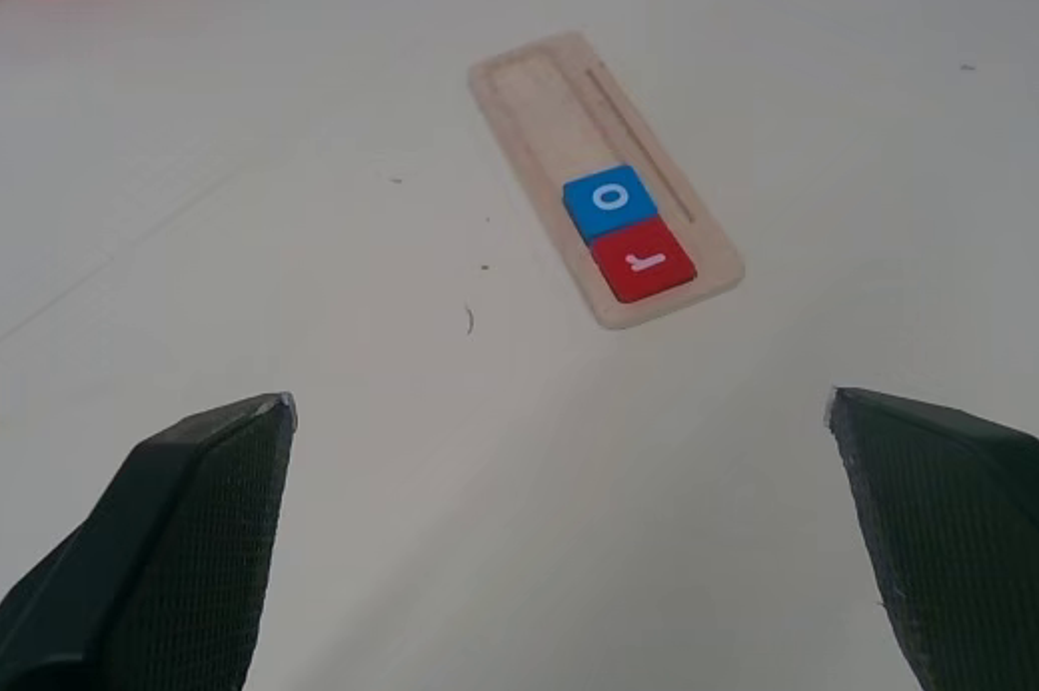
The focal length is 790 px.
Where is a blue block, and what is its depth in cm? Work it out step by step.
Location: (610, 200)
Edge pixels: (571, 216), (643, 186)
Size in pixels = √((643 − 571)² + (216 − 186)²) = 78 px
Physical size ≈ 3.2 cm
Distance from the camera = focal length × physical size ÷ size in pixels = 790 × 3.2 ÷ 78 = 32.4 cm
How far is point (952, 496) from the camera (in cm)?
7.7
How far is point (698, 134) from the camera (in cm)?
33.6
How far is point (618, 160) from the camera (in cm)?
33.4
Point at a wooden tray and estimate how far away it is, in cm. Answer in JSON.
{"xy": [562, 116], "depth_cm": 35.4}
